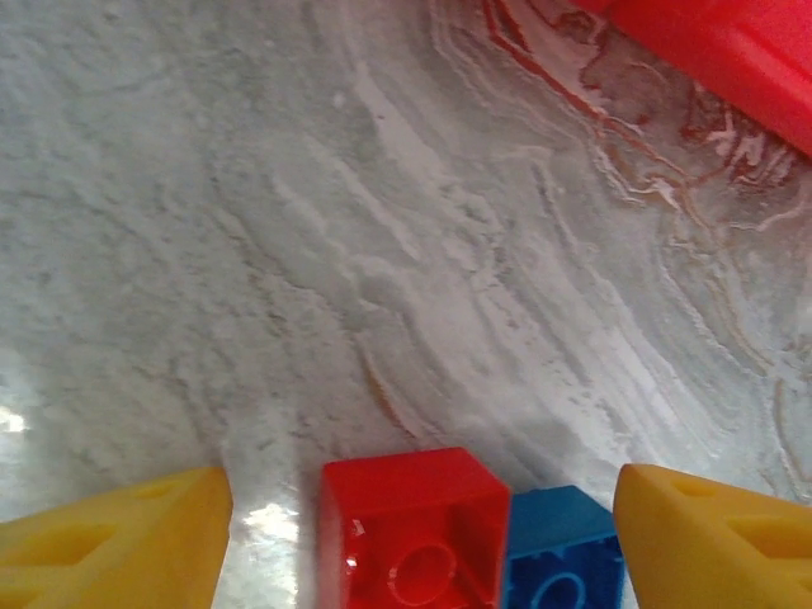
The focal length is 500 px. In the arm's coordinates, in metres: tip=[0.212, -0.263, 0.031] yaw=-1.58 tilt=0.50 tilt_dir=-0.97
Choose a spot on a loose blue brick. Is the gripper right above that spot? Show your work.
Loose blue brick: pixel (558, 558)
Where the gripper would land: (419, 492)
Gap right in the picture ≈ 0.030 m
Gap up in the picture ≈ -0.021 m
Picture right, in the arm's axes = (cos(yaw), sin(yaw)) = (cos(-1.58), sin(-1.58)) = (-0.009, -1.000)
Picture up, in the arm's axes = (-sin(yaw), cos(yaw)) = (1.000, -0.009)
Move = gap right × picture right + gap up × picture up = 0.030 × (-0.009, -1.000) + (-0.021) × (1.000, -0.009) = (-0.021, -0.030) m
Target = tip + move = (0.212, -0.263) + (-0.021, -0.030) = (0.191, -0.293) m
Distance to move = √((-0.021)² + (-0.030)²) = 0.037 m
Lined up (within 0.02 m)? 0.037 ≥ 0.02, so no
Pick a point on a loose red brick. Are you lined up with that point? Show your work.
Loose red brick: pixel (406, 533)
Where the gripper would land: (419, 492)
Gap right in the picture ≈ -0.004 m
Gap up in the picture ≈ -0.005 m
Picture right, in the arm's axes = (cos(yaw), sin(yaw)) = (cos(-1.58), sin(-1.58)) = (-0.009, -1.000)
Picture up, in the arm's axes = (-sin(yaw), cos(yaw)) = (1.000, -0.009)
Move = gap right × picture right + gap up × picture up = -0.004 × (-0.009, -1.000) + (-0.005) × (1.000, -0.009) = (-0.005, 0.004) m
Target = tip + move = (0.212, -0.263) + (-0.005, 0.004) = (0.207, -0.259) m
Distance to move = √((-0.005)² + 0.004²) = 0.006 m
Lined up (within 0.02 m)? 0.006 < 0.02, so yes
